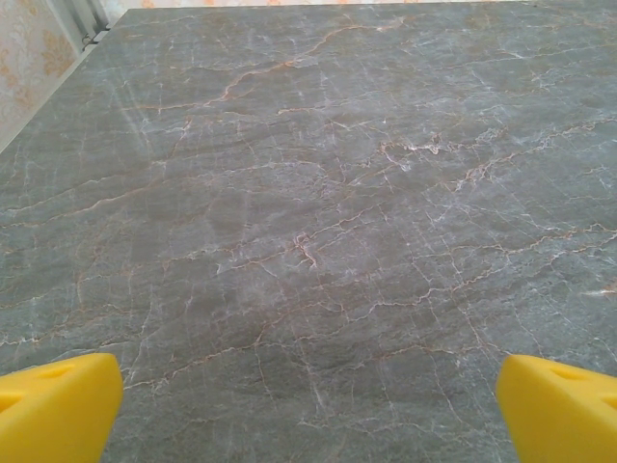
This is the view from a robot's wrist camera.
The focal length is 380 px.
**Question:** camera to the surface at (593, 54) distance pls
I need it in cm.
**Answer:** 29.3 cm.

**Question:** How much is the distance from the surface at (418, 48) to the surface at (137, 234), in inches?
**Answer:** 10.5 in.

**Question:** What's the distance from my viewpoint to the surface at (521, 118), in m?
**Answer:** 0.252 m.

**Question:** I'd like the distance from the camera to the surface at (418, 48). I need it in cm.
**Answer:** 31.5 cm.

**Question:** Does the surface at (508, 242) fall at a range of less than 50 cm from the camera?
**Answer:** Yes.

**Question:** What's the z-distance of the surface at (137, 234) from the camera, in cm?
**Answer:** 21.2 cm.

